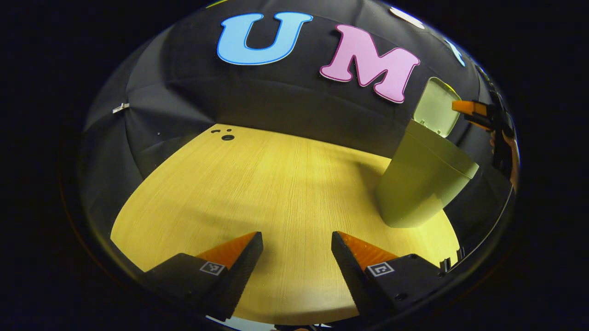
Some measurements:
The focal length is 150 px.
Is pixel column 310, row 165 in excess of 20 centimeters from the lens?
Yes
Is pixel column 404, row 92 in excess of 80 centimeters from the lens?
No
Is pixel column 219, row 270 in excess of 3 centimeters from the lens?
Yes
